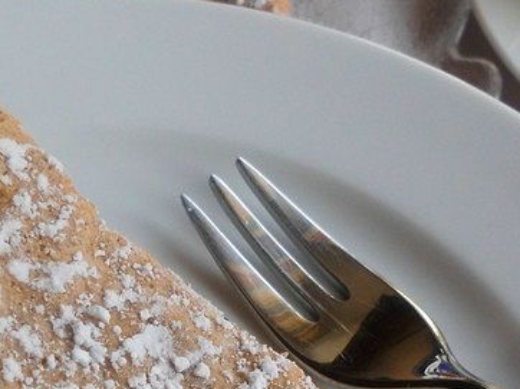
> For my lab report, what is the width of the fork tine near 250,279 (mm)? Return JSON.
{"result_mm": 4}
